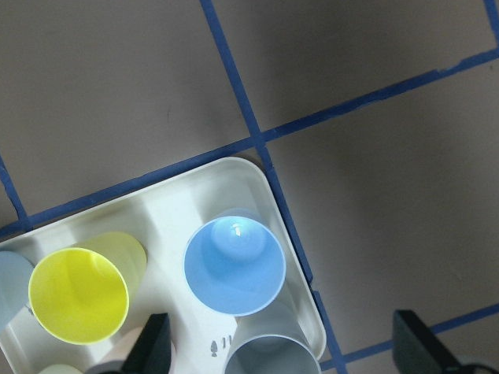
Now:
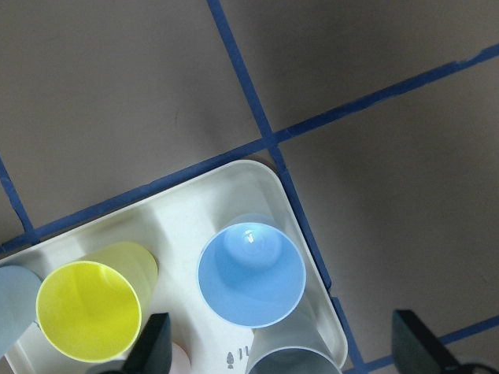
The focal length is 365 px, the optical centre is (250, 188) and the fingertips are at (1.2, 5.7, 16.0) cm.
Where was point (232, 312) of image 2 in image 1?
[217, 301]
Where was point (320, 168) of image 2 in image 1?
[305, 168]
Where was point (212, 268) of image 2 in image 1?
[199, 259]
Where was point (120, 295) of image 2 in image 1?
[108, 282]
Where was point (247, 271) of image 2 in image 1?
[232, 262]
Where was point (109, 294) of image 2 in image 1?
[98, 281]
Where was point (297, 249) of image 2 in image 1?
[278, 244]
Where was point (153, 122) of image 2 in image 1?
[145, 118]
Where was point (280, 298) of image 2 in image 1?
[262, 288]
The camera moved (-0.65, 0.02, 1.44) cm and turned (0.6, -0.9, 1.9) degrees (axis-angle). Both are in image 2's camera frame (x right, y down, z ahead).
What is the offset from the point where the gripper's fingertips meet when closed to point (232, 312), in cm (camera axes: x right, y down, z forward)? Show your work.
In image 1: (217, 301)
Lens distortion: small
Corrected for the turn = (217, 301) rotated by (-0.6, 0.9, -1.9) degrees = (227, 306)
Shift in y = 306 - 312 = -6 px, too small to triangulate
Depth ≈ 27.7 cm
Right of the camera = (x - centre x) * depth / focal length = (232 - 250) * 27.7 / 365 = -1.4 cm
Down from the camera = (y - centre y) * depth / focal length = (312 - 188) * 27.7 / 365 = 9.4 cm
Offset = (right, down, depth) - fingertips = (-1.4, 9.4, 27.7) - (1.2, 5.7, 16.0) = (-2.6, 3.7, 11.7) cm
If I closed now, would that point be between the fingertips? no
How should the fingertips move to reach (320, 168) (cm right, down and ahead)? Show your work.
In image 1: (305, 168)
Lens distortion: small
Corrected for the turn = (305, 168) rotated by (-0.6, 0.9, -1.9) degrees = (310, 170)
Shift in x = 310 - 320 = -10 px
Pixels from centre = 310 - 250 = 60 px
Depth = (focal length * move right - pixels from centre * move ahead) / shift = (365 * (-0.65) - 60 * 1.44) / (-10) = (-237.25 - 86.4) / (-10) = -323.65 / (-10) = 32.4 cm
Right of the camera = (x - centre x) * depth / focal length = (320 - 250) * 32.4 / 365 = 6.2 cm
Down from the camera = (y - centre y) * depth / focal length = (168 - 188) * 32.4 / 365 = -1.8 cm
Offset = (right, down, depth) - fingertips = (6.2, -1.8, 32.4) - (1.2, 5.7, 16.0) = (5.0, -7.5, 16.4) cm
If I closed now, would that point be between the fingertips? no
